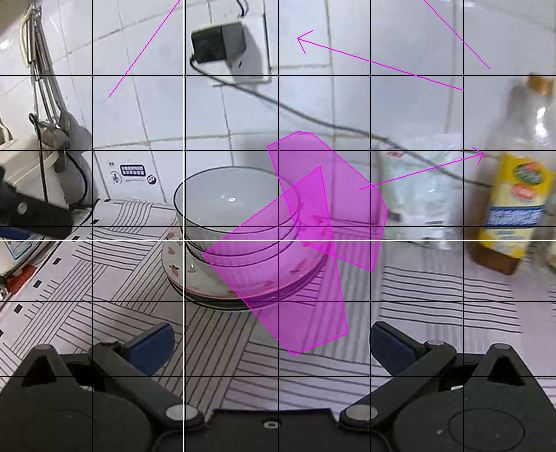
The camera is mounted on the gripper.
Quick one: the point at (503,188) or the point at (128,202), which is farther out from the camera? point at (128,202)
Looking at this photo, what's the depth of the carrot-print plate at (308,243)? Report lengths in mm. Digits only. 334
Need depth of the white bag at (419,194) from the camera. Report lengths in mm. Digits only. 321
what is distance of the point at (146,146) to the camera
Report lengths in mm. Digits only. 438
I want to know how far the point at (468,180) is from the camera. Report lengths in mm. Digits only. 333
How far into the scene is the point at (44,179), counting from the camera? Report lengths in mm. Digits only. 383
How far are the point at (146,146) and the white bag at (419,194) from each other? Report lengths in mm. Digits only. 392
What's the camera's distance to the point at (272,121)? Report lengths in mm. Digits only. 372
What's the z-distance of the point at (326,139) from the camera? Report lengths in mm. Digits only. 367
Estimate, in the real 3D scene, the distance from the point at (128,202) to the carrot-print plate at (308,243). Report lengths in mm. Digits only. 347
